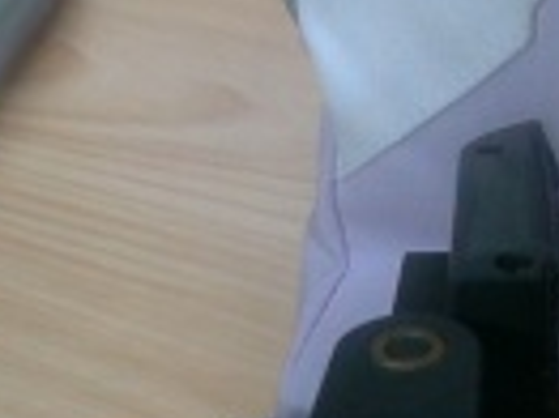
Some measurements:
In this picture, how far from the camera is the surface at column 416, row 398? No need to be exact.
3 inches
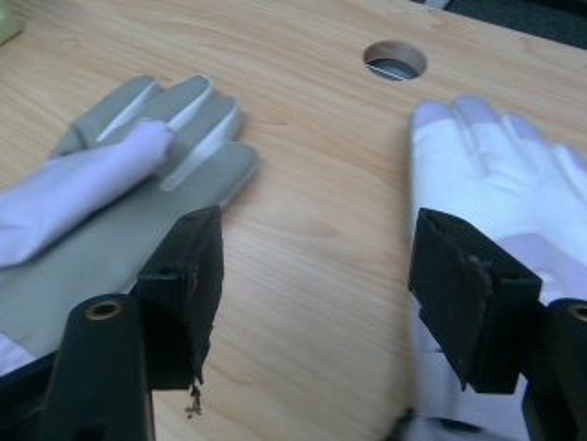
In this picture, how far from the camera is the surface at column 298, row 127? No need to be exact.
11 inches
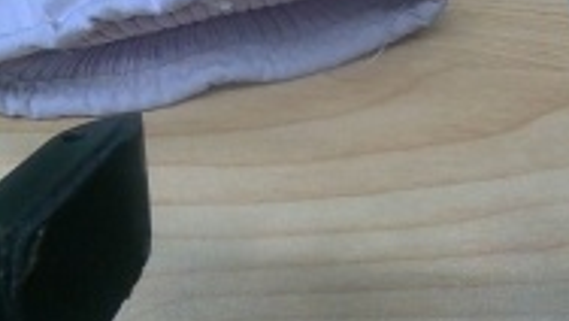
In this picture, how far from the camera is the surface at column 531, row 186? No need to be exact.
6 inches
